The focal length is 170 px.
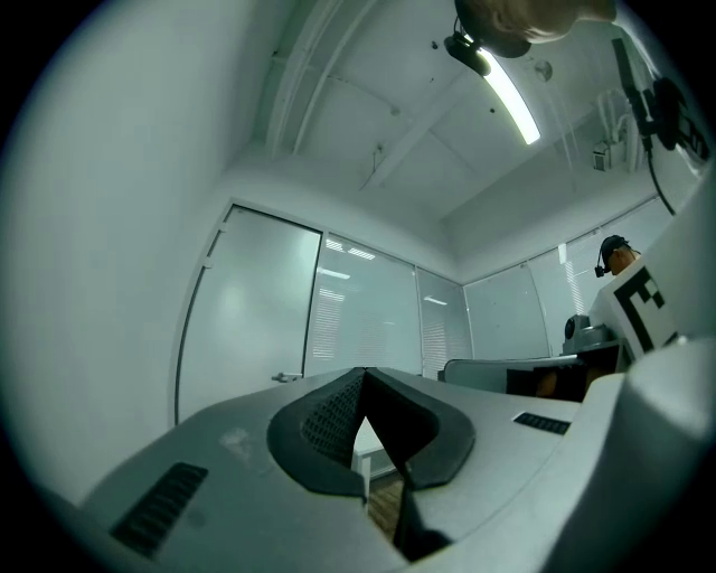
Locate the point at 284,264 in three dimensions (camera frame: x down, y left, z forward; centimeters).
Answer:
(-18.1, 64.9, 136.8)

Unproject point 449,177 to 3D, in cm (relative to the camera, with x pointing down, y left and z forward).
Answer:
(-175.9, -143.0, 228.5)

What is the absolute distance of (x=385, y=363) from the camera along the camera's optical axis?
5.143 feet

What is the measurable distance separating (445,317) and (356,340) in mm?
1475

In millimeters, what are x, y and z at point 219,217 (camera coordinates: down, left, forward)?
(-581, 1198, 1139)

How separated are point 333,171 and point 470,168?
6.933ft

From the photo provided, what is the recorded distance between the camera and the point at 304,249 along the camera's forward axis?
1.507 m

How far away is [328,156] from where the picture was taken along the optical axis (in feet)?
6.514

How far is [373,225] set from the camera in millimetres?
2044

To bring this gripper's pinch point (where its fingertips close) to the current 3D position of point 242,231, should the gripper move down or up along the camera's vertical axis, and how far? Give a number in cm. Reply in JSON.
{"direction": "up", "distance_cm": 52.5}

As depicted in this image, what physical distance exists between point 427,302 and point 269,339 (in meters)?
1.869

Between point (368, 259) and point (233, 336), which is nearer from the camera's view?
point (233, 336)

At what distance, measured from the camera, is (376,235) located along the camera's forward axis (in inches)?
79.50

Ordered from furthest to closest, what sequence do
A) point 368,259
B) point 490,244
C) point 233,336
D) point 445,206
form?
1. point 445,206
2. point 490,244
3. point 368,259
4. point 233,336

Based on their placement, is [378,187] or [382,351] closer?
[382,351]

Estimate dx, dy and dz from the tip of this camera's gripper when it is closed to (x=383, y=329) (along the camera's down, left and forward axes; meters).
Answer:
(0.388, -0.218, 1.556)

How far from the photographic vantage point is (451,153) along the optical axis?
6.237 feet

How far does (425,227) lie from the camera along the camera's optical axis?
2721 mm

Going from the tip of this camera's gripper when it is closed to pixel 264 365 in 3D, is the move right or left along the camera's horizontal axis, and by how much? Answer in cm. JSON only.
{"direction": "left", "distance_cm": 70.4}

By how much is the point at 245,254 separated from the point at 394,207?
2.104 metres

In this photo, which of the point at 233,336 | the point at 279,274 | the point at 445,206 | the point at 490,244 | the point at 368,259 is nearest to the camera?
the point at 233,336

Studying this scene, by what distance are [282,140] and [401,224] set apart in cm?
197.8

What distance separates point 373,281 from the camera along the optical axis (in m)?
1.786

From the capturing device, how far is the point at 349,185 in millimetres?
2078

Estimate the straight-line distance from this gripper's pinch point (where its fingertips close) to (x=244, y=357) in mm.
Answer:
1309

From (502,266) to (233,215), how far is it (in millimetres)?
3467

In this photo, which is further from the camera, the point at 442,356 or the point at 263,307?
the point at 442,356
